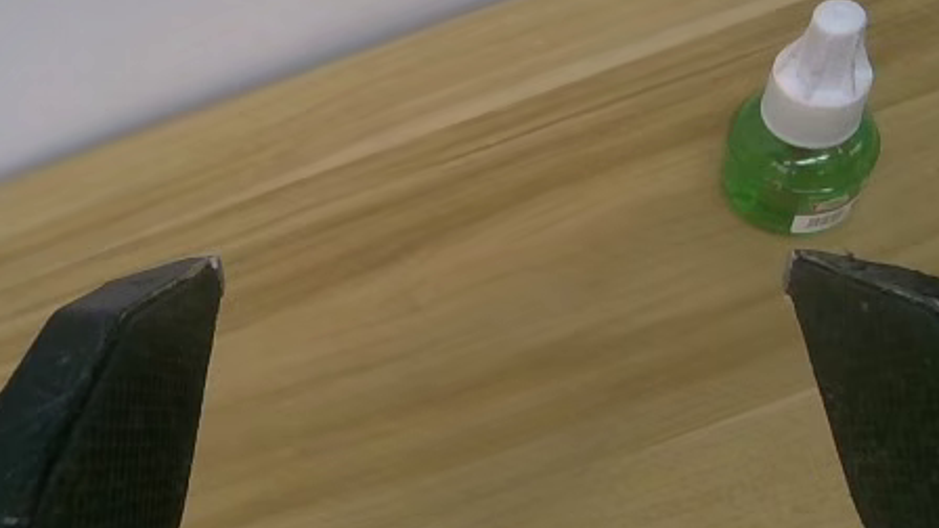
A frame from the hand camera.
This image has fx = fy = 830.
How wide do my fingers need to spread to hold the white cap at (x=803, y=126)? 27 millimetres
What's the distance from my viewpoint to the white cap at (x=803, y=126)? 244 millimetres
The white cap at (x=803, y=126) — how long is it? 45 millimetres
